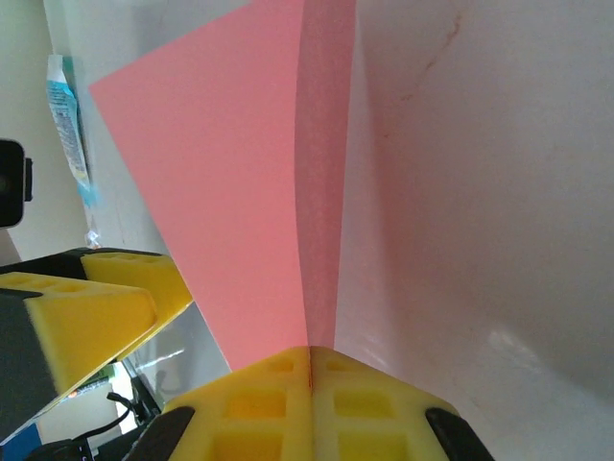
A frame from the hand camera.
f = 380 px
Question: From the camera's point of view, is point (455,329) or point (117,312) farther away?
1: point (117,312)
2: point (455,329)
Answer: 1

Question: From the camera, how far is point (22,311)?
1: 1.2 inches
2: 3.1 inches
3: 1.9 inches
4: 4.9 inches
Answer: 4

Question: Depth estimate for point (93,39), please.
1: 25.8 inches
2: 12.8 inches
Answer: 2

